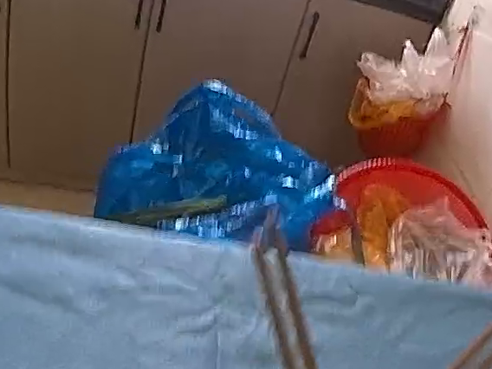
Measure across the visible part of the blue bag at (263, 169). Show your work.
Real size ≈ 30.3 cm
Edges: (129, 143), (337, 184)
Size in the image = √((337 − 129)² + (184 − 143)²) = 212 px
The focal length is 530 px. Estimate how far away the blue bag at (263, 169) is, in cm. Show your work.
Distance from the camera = focal length × real size ÷ size in the image = 530 × 30.3 ÷ 212 = 75.8 cm
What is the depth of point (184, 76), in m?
1.285
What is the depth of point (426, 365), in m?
0.477
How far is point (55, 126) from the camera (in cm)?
133.6
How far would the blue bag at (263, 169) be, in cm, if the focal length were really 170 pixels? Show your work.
Distance from the camera = focal length × real size ÷ size in the image = 170 × 30.3 ÷ 212 = 24.3 cm
